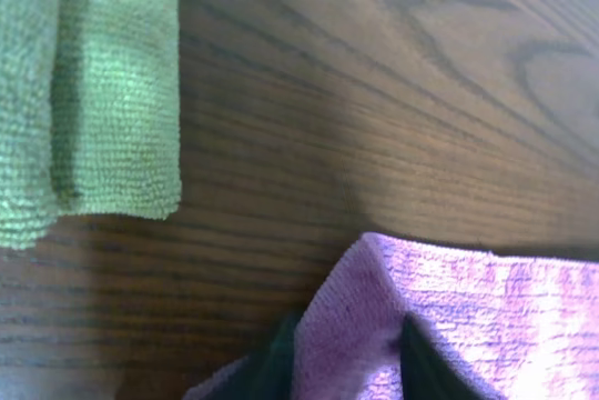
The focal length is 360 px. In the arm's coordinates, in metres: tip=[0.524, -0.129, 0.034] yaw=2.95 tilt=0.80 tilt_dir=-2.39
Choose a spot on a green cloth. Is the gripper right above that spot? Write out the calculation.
Green cloth: pixel (82, 101)
Where the gripper would land: (282, 310)
Gap right in the picture ≈ -0.062 m
Gap up in the picture ≈ 0.053 m
Picture right, in the arm's axes = (cos(yaw), sin(yaw)) = (cos(2.95), sin(2.95)) = (-0.982, 0.190)
Picture up, in the arm's axes = (-sin(yaw), cos(yaw)) = (-0.190, -0.982)
Move = gap right × picture right + gap up × picture up = -0.062 × (-0.982, 0.190) + 0.053 × (-0.190, -0.982) = (0.051, -0.064) m
Goal = tip + move = (0.524, -0.129) + (0.051, -0.064) = (0.575, -0.193) m
Distance to move = √(0.051² + (-0.064)²) = 0.082 m
Lined up (within 0.02 m)? 0.082 ≥ 0.02, so no
